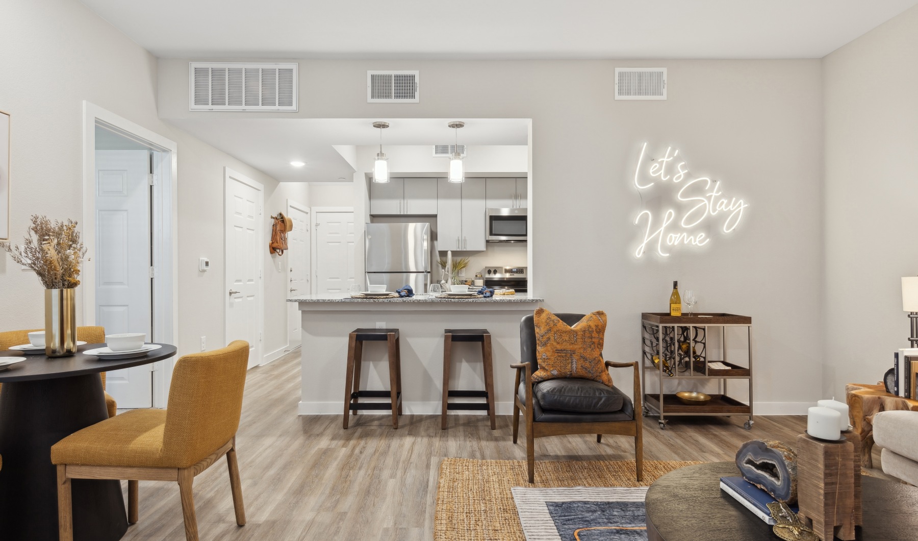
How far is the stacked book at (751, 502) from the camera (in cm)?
140.6
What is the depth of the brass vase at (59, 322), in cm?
192.0
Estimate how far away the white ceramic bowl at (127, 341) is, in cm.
188.8
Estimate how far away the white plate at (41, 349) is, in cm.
203.7
